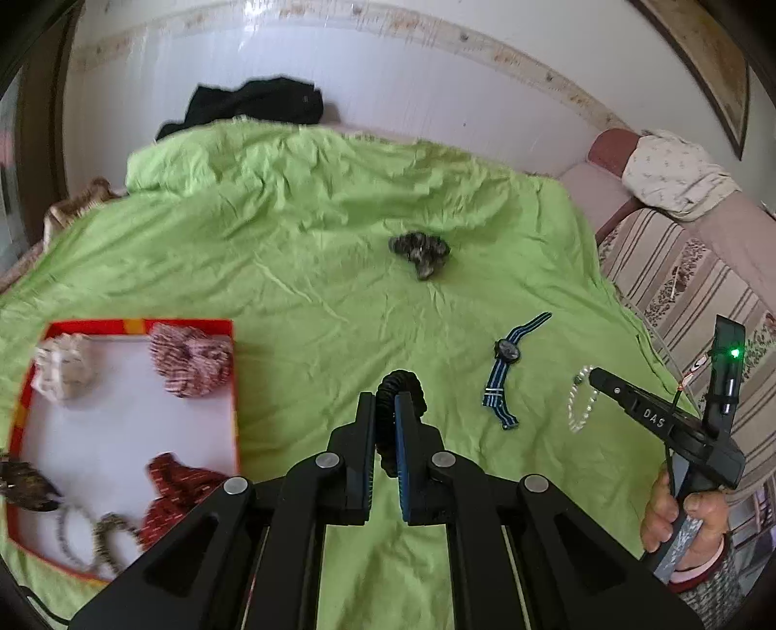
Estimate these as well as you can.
Taking the camera as the origin, where is the dark scrunchie? Express it as x, y, z in meters along x right, y down, z forward. Answer: (0.055, -0.117, 0.460)
